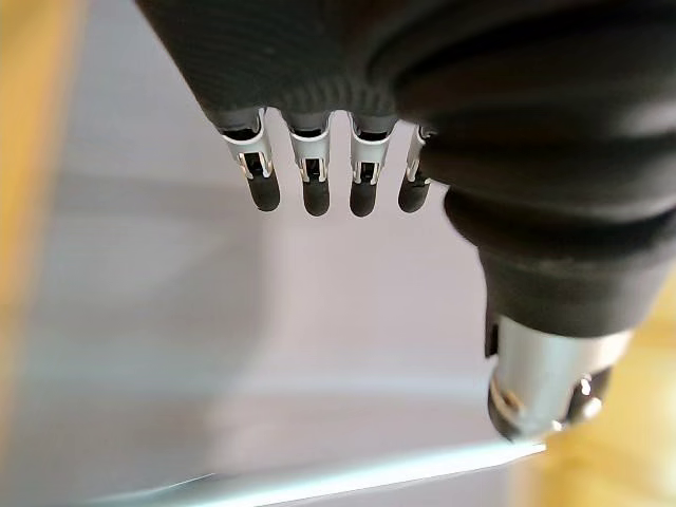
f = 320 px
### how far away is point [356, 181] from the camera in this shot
16.5 cm.

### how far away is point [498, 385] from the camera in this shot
10.5 cm.

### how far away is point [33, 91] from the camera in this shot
21.5 cm.

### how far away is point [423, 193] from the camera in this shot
15.9 cm.

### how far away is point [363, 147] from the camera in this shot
13.8 cm.

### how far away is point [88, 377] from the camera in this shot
22.1 cm.

